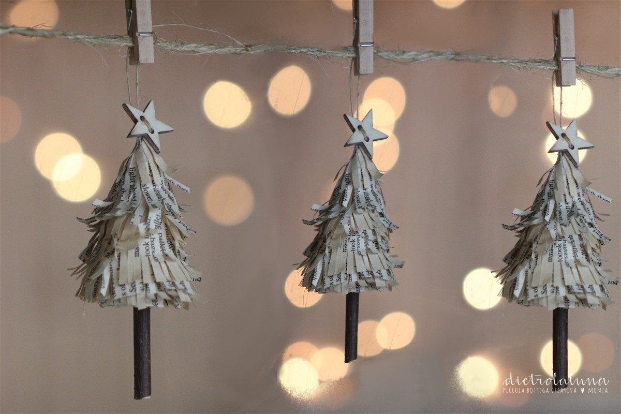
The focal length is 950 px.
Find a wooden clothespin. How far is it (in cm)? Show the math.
Position in the image: (564, 46)
Edge pixels: (562, 9), (566, 86)
Size in pixels = √((566 − 562)² + (86 − 9)²) = 77 px
Physical size ≈ 4.8 cm
Distance = focal length × physical size ÷ size in pixels = 950 × 4.8 ÷ 77 = 59.2 cm
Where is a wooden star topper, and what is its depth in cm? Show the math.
Position in the image: (146, 124)
Edge pixels: (126, 103), (159, 152)
Size in pixels = √((159 − 126)² + (152 − 103)²) = 59 px
Physical size ≈ 3.3 cm
Distance = focal length × physical size ÷ size in pixels = 950 × 3.3 ÷ 59 = 53.1 cm
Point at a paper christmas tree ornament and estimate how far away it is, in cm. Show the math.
Position in the image: (353, 231)
Edge pixels: (345, 360), (371, 111)
Size in pixels = √((371 − 345)² + (360 − 111)²) = 250 px
Physical size ≈ 14.8 cm
Distance = focal length × physical size ÷ size in pixels = 950 × 14.8 ÷ 250 = 56.2 cm
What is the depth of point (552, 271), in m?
0.559
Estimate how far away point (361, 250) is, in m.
0.554
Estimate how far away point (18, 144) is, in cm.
60.9
